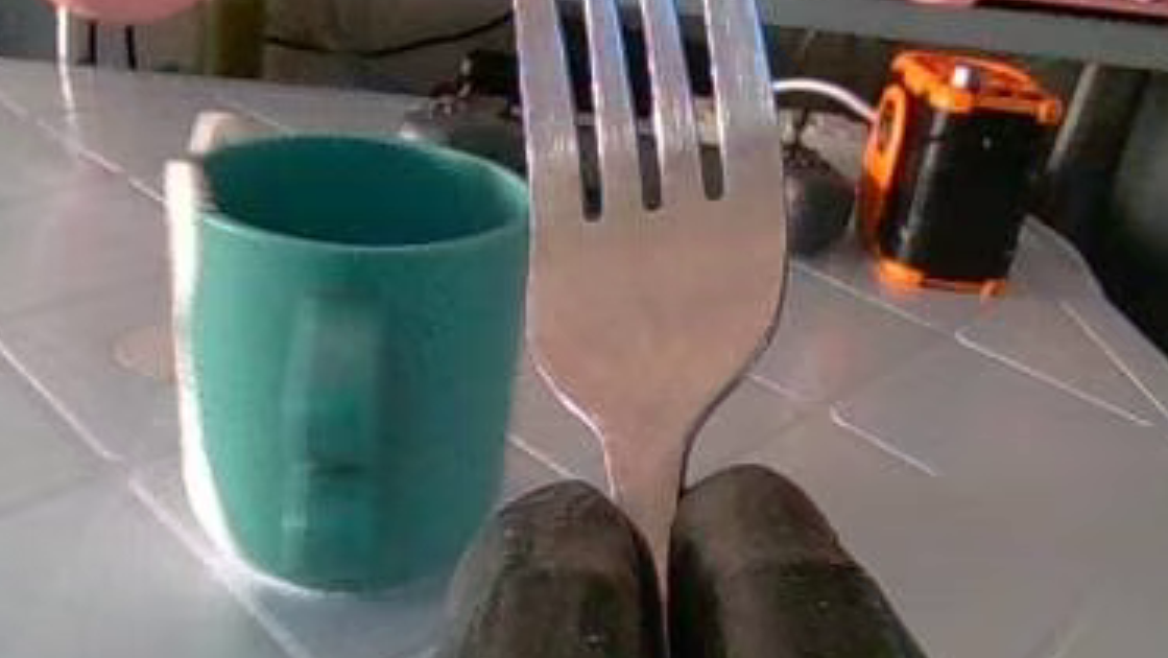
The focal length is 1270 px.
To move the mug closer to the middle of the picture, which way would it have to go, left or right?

right

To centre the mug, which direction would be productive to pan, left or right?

left

